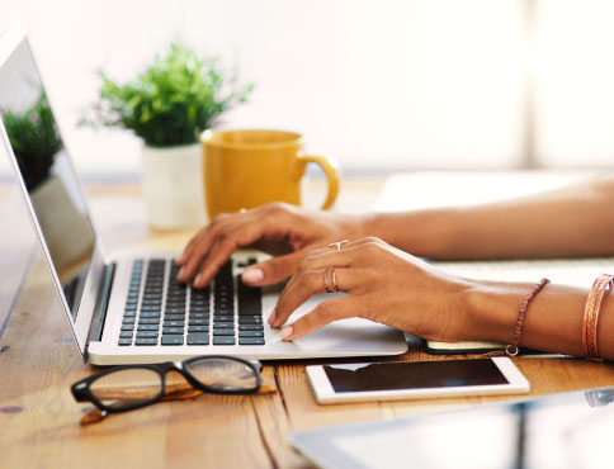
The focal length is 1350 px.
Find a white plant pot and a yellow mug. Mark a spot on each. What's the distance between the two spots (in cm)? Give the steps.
White plant pot: at (174, 186), depth ≈ 127.2 cm
Yellow mug: at (258, 169), depth ≈ 119.6 cm
Gap in the image plane ≈ 8.2 cm
Depth gap = 127.2 − 119.6 = 7.6 cm
Distance = √(gap in the image plane² + depth gap²) = √(8.2² + 7.6²) = 11.2 cm
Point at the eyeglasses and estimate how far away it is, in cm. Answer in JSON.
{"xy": [155, 385], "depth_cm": 86.5}
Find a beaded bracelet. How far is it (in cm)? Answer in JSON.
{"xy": [522, 317], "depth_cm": 91.6}
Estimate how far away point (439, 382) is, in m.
0.876
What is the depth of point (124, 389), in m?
0.862
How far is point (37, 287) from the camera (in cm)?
113.0
